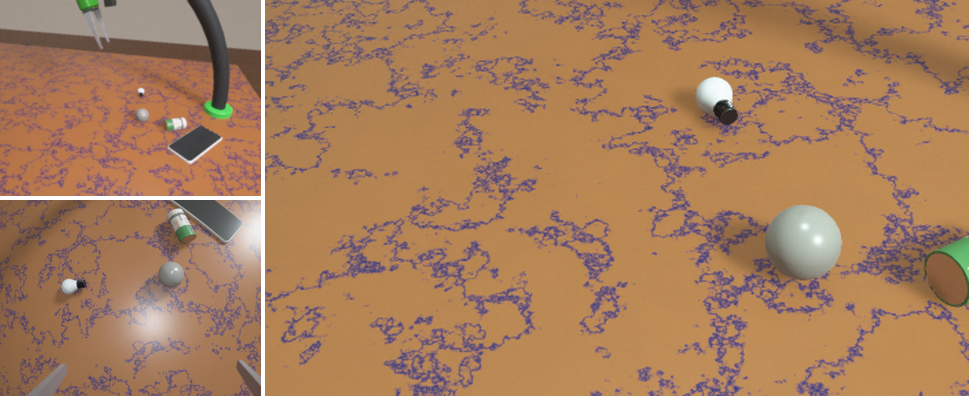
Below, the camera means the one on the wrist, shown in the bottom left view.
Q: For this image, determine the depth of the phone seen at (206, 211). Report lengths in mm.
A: 349mm
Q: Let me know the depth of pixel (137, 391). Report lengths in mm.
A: 298mm
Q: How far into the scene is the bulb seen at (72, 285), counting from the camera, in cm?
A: 31.9cm
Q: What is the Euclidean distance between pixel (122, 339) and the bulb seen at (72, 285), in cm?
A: 12.2cm
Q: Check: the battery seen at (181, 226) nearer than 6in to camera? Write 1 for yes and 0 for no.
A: 0
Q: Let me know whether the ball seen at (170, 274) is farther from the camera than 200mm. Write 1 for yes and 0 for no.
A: 1
